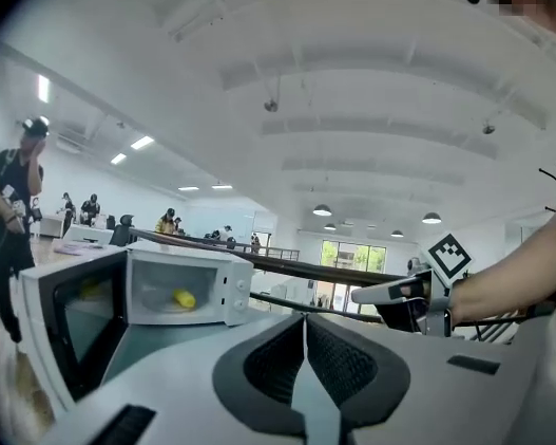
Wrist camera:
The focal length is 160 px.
What's the camera depth reading for the surface at (388, 125) (meters)? Answer in JSON. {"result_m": 2.52}
Which has the larger distance to the camera, the surface at (309, 156) or the surface at (225, 169)? Answer in JSON. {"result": "surface at (309, 156)"}
Which has the larger distance to the camera, the surface at (410, 245) or the surface at (232, 152)? Answer in JSON. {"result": "surface at (410, 245)"}
What depth does the camera see the surface at (211, 322) at (meters)? Answer in JSON. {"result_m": 0.53}
What's the depth to the surface at (256, 195) (meters)? Answer in JSON. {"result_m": 4.21}
Estimate the true distance between the surface at (225, 169) and the surface at (232, 152). (Unit: meters) Answer in JSON. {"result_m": 0.40}
